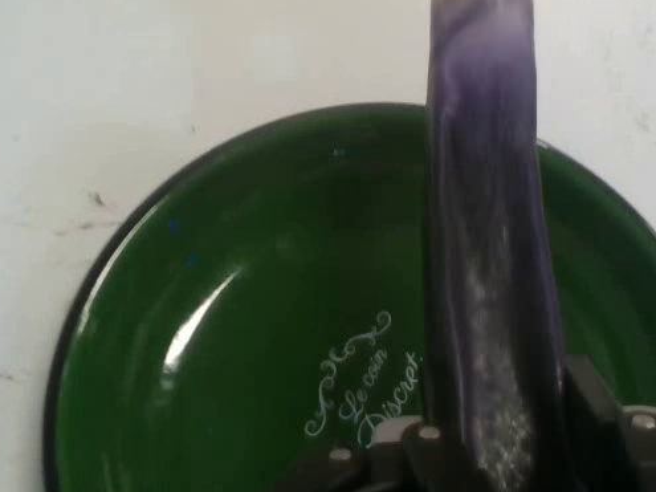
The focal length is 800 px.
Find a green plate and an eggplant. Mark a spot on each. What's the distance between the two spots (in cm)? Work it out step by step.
Green plate: pixel (244, 325), depth ≈ 29.7 cm
Eggplant: pixel (494, 334), depth ≈ 17.9 cm
Offset across the image ≈ 7.3 cm
Depth offset = 29.7 − 17.9 = 11.8 cm
Straight-line distance = √(offset across the image² + depth offset²) = √(7.3² + 11.8²) = 13.9 cm
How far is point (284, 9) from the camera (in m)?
0.35
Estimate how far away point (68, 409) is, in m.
0.26
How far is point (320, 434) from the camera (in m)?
0.28
